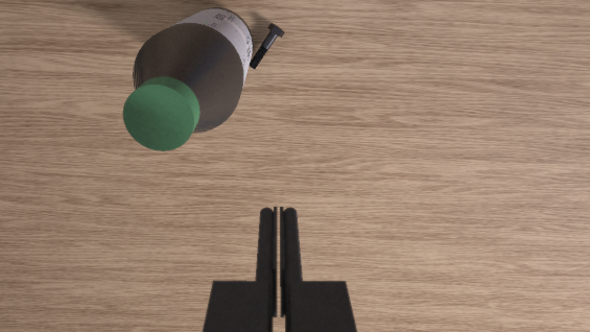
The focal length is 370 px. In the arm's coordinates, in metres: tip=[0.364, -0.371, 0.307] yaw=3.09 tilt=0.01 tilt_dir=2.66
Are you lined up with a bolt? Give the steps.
Bolt: pixel (266, 44)
Going straight down, the gripper lands at: (275, 84)
Gap right in the image ~ -0.008 m
Gap up in the image ~ 0.039 m
Image right, in the arm's axes = (cos(yaw), sin(yaw)) = (cos(3.09), sin(3.09)) = (-0.999, 0.052)
Image up, in the arm's axes = (-sin(yaw), cos(yaw)) = (-0.052, -0.999)
Move = gap right * image right + gap up * image up = -0.008 * (-0.999, 0.052) + 0.039 * (-0.052, -0.999) = (0.006, -0.039) m
Target = tip + move = (0.364, -0.371) + (0.006, -0.039) = (0.370, -0.410) m
Distance to move = sqrt(0.006**2 + (-0.039)**2) = 0.039 m
Lined up (within 0.02 m)? 0.039 >= 0.02, so no
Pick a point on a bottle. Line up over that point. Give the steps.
Bottle: pixel (194, 64)
Going straight down, the gripper lands at: (275, 84)
Gap right in the image ~ -0.040 m
Gap up in the image ~ 0.053 m
Image right, in the arm's axes = (cos(yaw), sin(yaw)) = (cos(3.09), sin(3.09)) = (-0.999, 0.052)
Image up, in the arm's axes = (-sin(yaw), cos(yaw)) = (-0.052, -0.999)
Move = gap right * image right + gap up * image up = -0.040 * (-0.999, 0.052) + 0.053 * (-0.052, -0.999) = (0.037, -0.055) m
Target = tip + move = (0.364, -0.371) + (0.037, -0.055) = (0.401, -0.426) m
Distance to move = sqrt(0.037**2 + (-0.055)**2) = 0.066 m
Lined up to begin with (within 0.02 m)? 0.066 >= 0.02, so no
